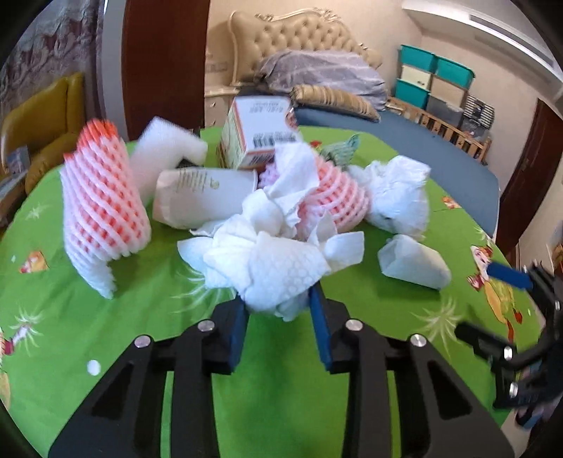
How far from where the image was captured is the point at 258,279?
0.328 feet

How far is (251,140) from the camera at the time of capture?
145 mm

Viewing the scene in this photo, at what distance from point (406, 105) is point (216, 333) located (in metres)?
3.54

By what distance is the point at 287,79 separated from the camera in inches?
50.14

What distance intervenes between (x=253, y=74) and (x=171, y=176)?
182.9 centimetres

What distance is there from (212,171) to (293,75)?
5.070 ft

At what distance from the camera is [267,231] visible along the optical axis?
12.5 centimetres

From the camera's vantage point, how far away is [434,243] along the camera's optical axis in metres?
0.21

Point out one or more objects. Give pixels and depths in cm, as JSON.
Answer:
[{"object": "paper cup", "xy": [197, 197], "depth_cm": 16.1}, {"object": "cardboard box", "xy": [257, 137], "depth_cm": 14.6}, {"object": "green table", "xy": [140, 317], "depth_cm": 12.3}, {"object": "crumpled white paper towel", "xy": [278, 260], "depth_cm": 10.4}]

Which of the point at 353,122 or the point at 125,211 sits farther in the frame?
the point at 353,122

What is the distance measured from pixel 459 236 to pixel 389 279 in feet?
0.56

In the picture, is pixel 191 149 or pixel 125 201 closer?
pixel 125 201

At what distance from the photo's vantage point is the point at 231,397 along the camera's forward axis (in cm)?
9.8

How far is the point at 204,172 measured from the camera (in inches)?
6.44

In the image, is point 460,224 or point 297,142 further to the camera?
point 460,224

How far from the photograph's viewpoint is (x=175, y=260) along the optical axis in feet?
0.54

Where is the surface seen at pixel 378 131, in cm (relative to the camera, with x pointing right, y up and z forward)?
(51.7, 53.9, 99.9)

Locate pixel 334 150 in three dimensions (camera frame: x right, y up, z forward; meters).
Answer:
(0.065, 0.101, 0.253)
